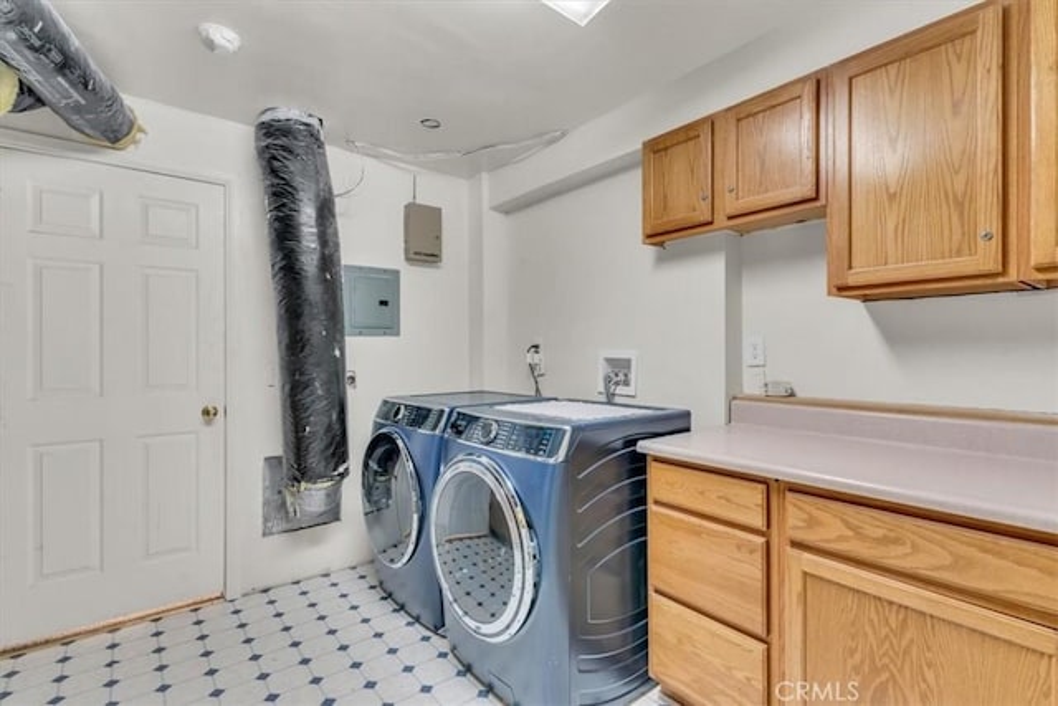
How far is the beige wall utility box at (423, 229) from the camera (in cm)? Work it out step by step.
Endpoints: (423, 203), (423, 264)
Physical span ≈ 35.7 cm
Span in pixels = 264 - 203 = 61 px
Focal length ≈ 520 px
Depth = focal length * physical span / span in pixels = 520 * 35.7 / 61 = 304.3 cm
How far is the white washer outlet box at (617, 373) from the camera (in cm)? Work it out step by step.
Endpoints: (618, 350), (618, 396)
Physical span ≈ 22.3 cm
Span in pixels = 396 - 350 = 46 px
Depth = focal length * physical span / span in pixels = 520 * 22.3 / 46 = 252.1 cm
